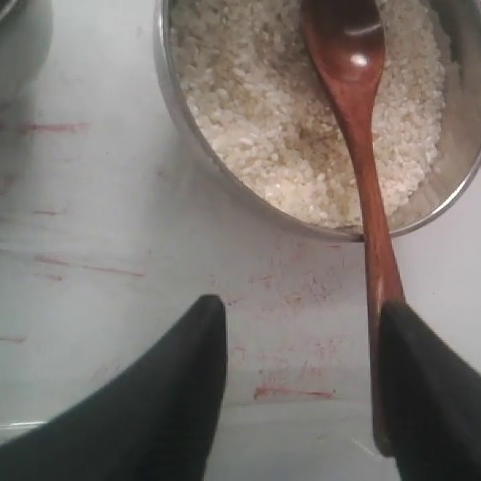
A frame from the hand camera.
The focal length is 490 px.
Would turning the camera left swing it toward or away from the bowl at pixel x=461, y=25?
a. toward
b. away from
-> b
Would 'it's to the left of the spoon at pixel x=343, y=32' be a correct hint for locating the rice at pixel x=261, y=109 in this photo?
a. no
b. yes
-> b
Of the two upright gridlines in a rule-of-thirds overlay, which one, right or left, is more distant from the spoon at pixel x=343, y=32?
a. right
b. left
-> b
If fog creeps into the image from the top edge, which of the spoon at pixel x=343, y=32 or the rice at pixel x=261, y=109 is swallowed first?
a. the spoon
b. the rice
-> a
